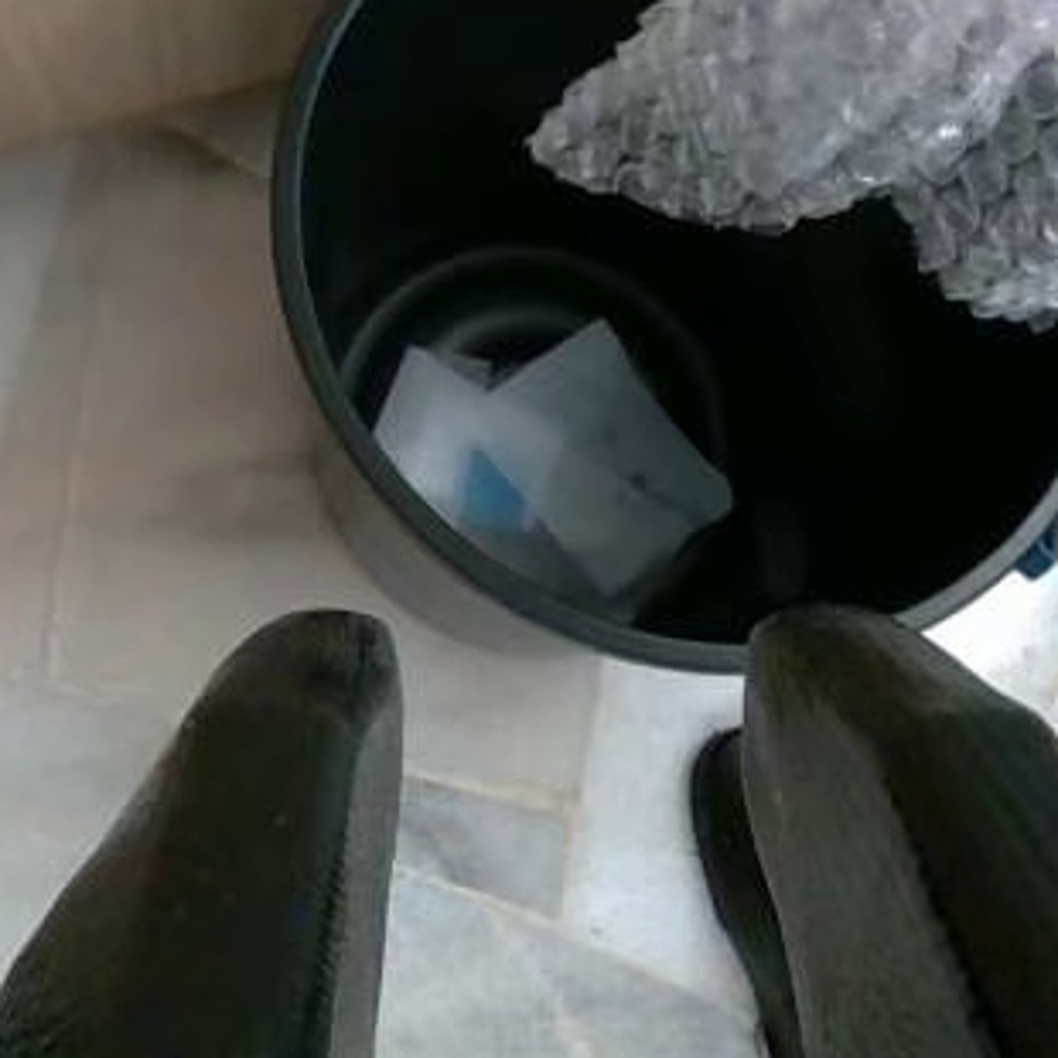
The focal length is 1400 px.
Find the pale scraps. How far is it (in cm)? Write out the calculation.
Position in the image: (540, 452)
Edge pixels: (442, 346), (677, 560)
Span in the image = √((677 − 442)² + (560 − 346)²) = 318 px
Real span ≈ 16.2 cm
Depth = focal length × real span / span in the image = 1400 × 16.2 / 318 = 71.3 cm
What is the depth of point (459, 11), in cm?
49.6
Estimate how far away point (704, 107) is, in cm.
27.7
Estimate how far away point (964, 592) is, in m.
0.454
